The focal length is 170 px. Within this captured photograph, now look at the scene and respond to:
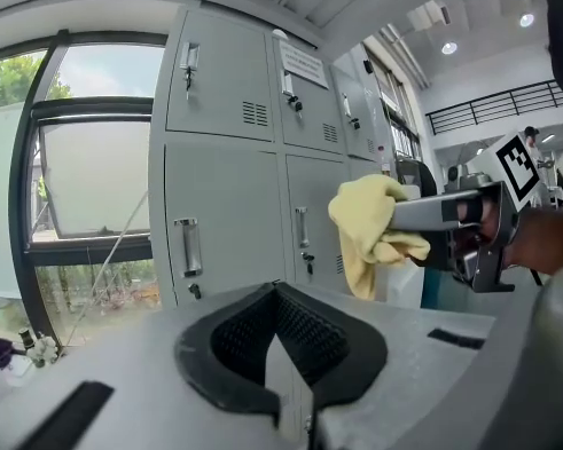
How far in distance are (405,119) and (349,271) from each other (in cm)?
528.4

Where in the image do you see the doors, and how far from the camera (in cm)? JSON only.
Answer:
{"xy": [219, 215], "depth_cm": 33.8}

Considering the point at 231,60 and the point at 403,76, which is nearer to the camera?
the point at 231,60

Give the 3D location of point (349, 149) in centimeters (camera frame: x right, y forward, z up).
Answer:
(26.1, 59.6, 28.0)

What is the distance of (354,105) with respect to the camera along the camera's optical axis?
63.5 cm

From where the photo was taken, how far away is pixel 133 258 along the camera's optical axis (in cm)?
76.0

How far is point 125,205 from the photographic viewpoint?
2.817ft

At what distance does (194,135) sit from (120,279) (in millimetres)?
1457

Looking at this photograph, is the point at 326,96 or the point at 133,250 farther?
the point at 133,250

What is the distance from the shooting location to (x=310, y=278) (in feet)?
1.640

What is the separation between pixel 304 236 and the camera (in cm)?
47.9

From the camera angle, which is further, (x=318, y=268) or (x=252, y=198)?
(x=318, y=268)

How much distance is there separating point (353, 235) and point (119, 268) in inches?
60.23

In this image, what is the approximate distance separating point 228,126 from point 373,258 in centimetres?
37.9

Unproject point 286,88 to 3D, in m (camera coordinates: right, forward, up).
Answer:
(0.019, 0.430, 0.412)

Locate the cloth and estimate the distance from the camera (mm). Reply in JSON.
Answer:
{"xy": [370, 228], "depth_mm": 149}

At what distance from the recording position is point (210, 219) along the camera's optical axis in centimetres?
32.5

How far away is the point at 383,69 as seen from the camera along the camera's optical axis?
327.6cm

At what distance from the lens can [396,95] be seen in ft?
11.344
